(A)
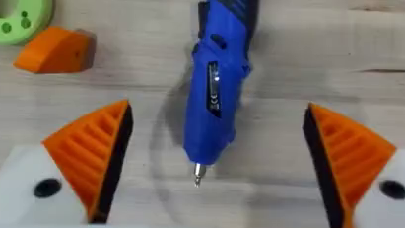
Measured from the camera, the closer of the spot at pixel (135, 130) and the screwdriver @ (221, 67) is the screwdriver @ (221, 67).
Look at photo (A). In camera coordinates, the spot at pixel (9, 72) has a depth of 37.3 cm.
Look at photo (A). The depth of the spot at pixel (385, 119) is 36.0 cm.
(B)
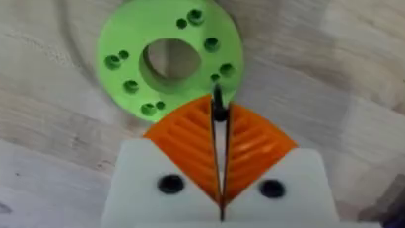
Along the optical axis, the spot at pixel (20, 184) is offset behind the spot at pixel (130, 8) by 9.7 cm.
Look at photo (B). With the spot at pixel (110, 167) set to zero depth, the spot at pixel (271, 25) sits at -6.2 cm.
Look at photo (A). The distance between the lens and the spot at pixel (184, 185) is 37.8 cm.
